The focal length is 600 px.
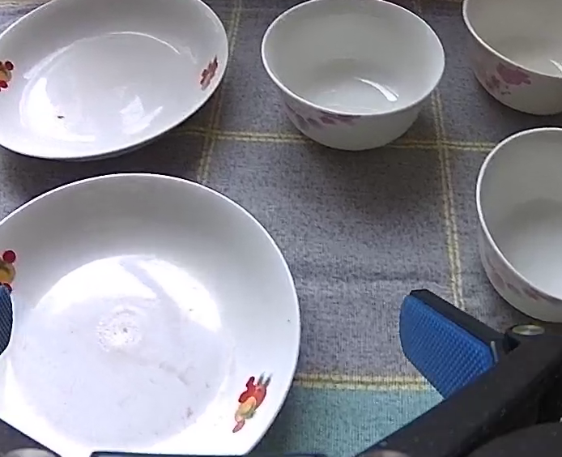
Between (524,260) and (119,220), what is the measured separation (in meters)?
0.22

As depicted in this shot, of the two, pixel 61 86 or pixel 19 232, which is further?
pixel 61 86

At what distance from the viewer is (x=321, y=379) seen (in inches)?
11.15

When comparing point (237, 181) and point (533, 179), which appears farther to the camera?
point (237, 181)

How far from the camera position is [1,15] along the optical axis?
17.50 inches

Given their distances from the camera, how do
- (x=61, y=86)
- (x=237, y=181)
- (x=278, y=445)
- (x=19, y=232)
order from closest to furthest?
(x=278, y=445), (x=19, y=232), (x=237, y=181), (x=61, y=86)

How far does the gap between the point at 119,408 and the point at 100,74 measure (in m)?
0.24

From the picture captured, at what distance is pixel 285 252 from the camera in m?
0.32

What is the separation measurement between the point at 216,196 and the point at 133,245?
0.05 metres

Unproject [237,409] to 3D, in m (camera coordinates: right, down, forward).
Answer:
(-0.018, 0.081, 0.261)

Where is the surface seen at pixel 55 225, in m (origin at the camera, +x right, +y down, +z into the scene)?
(-0.120, 0.000, 0.307)

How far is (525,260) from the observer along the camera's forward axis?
30.8cm

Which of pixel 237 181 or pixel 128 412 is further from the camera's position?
pixel 237 181

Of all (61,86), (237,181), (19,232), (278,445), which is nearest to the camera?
(278,445)

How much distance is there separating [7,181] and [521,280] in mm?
300

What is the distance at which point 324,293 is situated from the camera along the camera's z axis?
30.9cm

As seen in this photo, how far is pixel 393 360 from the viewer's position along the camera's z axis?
0.29 m

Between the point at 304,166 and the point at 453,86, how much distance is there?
0.12 metres

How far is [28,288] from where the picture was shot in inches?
11.81

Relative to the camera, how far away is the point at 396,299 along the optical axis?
0.31 metres

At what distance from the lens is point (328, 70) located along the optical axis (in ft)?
1.25

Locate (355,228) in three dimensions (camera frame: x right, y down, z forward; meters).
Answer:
(0.041, 0.000, 0.331)

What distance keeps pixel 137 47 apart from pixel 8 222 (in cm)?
17.6
